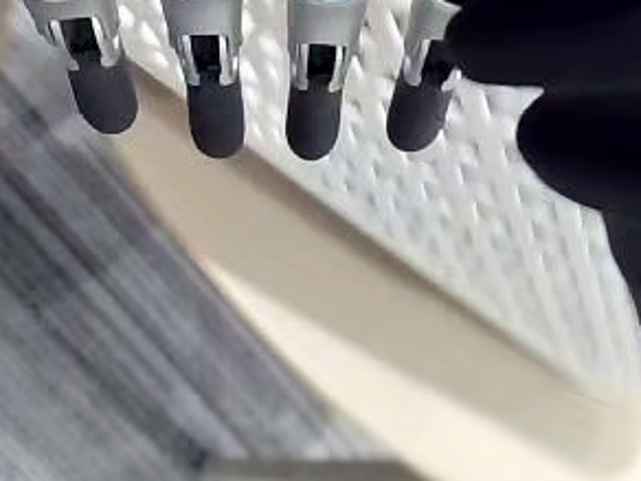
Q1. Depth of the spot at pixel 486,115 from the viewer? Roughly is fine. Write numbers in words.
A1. Nineteen centimetres.

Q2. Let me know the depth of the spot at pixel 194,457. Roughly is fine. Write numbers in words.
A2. Sixty-two centimetres.

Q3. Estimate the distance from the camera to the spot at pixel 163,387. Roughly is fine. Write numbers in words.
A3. Sixty-one centimetres.

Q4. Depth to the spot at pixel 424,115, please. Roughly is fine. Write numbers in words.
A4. Fifteen centimetres.

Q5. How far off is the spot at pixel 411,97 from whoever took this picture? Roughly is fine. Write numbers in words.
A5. Fifteen centimetres.

